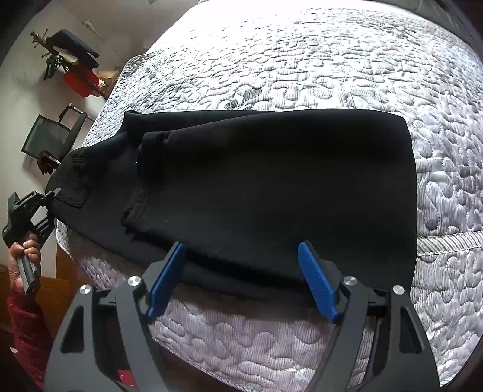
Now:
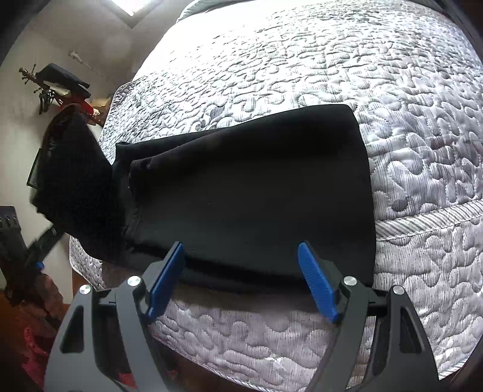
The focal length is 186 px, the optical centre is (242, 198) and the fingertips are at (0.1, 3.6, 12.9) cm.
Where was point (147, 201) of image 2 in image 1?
[156, 185]
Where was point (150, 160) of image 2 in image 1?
[169, 134]
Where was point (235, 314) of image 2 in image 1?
[262, 324]
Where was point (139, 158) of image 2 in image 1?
[154, 130]
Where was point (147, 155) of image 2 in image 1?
[165, 128]
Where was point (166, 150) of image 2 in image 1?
[190, 125]
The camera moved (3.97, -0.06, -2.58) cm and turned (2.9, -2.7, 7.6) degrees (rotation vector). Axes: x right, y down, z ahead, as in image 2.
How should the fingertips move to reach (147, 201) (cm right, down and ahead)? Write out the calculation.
Same point in image 1: (156, 185)
Lens distortion: too large to triangulate
Estimated depth ≈ 21.1 cm
Right of the camera ≈ -12.0 cm
Down from the camera ≈ 0.4 cm
Offset = (right, down, depth) − fingertips = (-12.0, 0.4, 21.1) − (0.1, 3.6, 12.9) = (-12.1, -3.2, 8.2) cm
Between the fingers? no
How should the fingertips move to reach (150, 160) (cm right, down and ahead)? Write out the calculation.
Same point in image 1: (169, 134)
Lens distortion: too large to triangulate
Estimated depth ≈ 19.9 cm
Right of the camera ≈ -11.0 cm
Down from the camera ≈ -4.5 cm
Offset = (right, down, depth) − fingertips = (-11.0, -4.5, 19.9) − (0.1, 3.6, 12.9) = (-11.1, -8.1, 7.0) cm
Between the fingers? no
